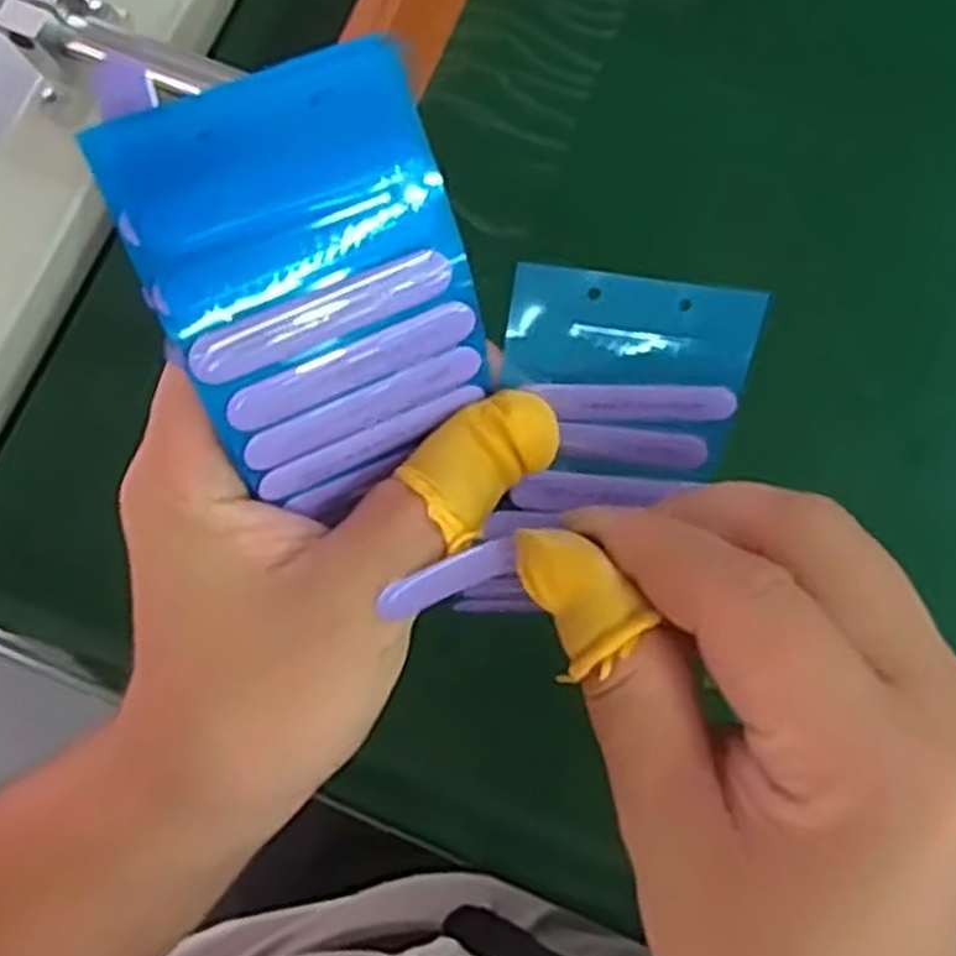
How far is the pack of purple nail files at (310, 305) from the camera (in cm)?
18.9
